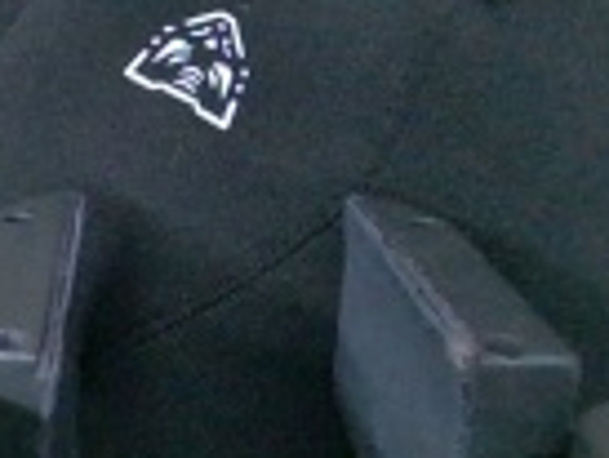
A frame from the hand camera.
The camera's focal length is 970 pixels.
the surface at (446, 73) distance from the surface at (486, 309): 3 centimeters
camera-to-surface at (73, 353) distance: 8 centimeters
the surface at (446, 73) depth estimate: 10 centimeters
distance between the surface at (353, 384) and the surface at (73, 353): 3 centimeters
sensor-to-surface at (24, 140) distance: 10 centimeters
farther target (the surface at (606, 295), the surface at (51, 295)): the surface at (606, 295)
